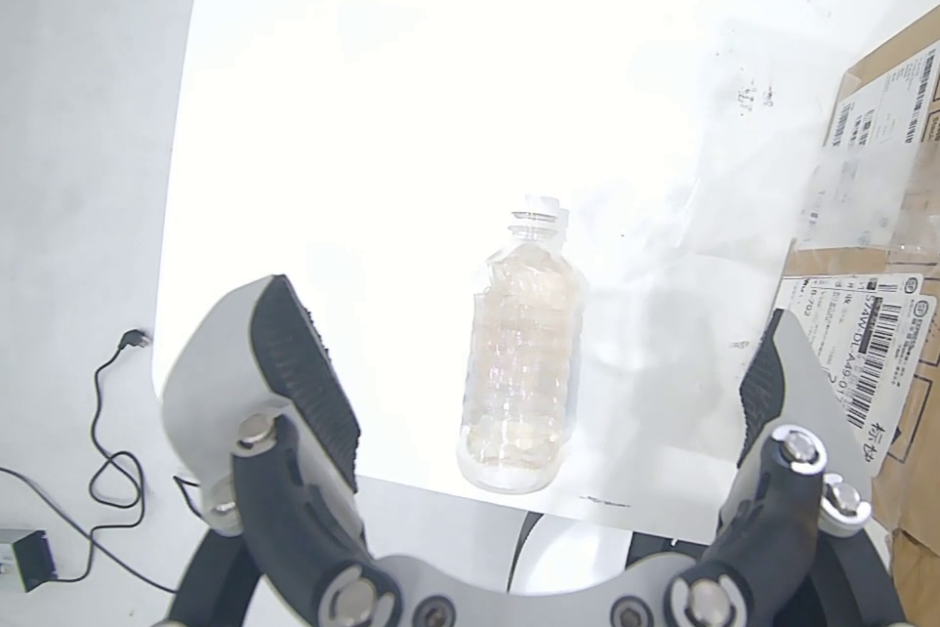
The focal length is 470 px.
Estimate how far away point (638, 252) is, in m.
0.322
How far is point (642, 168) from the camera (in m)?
0.317
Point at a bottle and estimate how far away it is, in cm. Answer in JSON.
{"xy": [527, 306], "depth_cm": 25.1}
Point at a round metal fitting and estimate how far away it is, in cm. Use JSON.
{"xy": [631, 613], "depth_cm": 5.9}
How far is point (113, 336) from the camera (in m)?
0.986
